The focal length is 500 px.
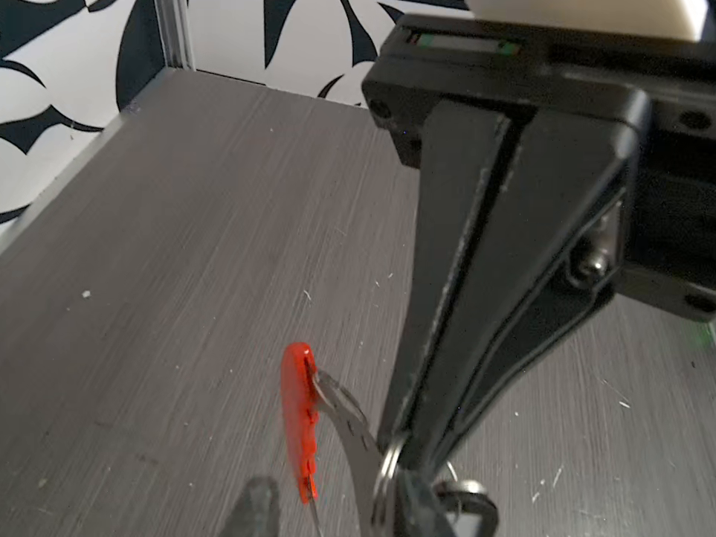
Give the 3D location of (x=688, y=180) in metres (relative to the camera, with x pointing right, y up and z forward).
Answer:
(0.077, 0.020, 0.119)

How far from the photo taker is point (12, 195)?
53.3cm

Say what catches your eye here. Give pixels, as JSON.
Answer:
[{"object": "small black key", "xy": [472, 509]}]

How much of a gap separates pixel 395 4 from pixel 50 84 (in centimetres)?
45.2

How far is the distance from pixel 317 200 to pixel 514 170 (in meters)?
0.486

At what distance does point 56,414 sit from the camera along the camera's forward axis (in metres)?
0.399

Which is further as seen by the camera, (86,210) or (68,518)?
(86,210)

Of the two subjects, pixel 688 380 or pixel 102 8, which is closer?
pixel 688 380

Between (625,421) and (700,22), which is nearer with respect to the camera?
(700,22)

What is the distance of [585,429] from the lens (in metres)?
0.445

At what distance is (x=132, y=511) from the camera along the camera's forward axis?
0.366 meters

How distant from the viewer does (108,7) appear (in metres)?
0.611

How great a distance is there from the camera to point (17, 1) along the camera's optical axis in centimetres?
47.9

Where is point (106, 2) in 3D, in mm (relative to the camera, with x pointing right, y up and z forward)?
(-328, 325, 606)

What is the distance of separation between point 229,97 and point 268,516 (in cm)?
69.4

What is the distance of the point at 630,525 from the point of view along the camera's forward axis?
0.402 meters

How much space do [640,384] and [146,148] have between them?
0.594m

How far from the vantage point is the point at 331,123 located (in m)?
0.683
